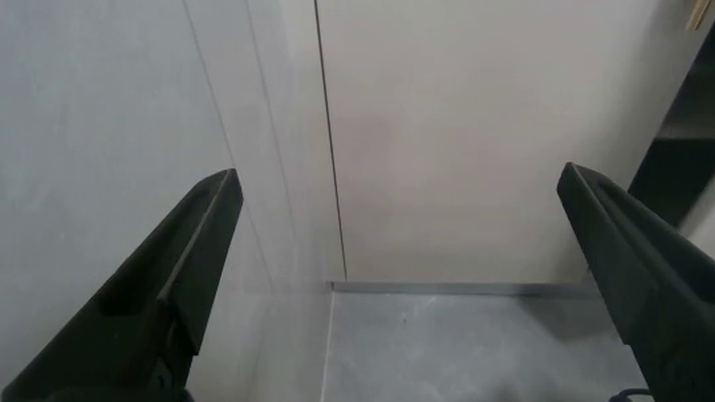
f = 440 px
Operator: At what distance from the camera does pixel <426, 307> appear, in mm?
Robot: ~763 millimetres
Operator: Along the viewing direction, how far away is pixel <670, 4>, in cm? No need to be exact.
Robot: ~39 centimetres
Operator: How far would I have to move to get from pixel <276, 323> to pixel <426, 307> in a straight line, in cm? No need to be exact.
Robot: ~42 centimetres
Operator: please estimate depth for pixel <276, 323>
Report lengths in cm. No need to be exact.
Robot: ~40 centimetres
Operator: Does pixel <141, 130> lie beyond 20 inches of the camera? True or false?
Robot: false
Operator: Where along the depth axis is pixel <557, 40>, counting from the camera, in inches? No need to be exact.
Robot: ~17 inches
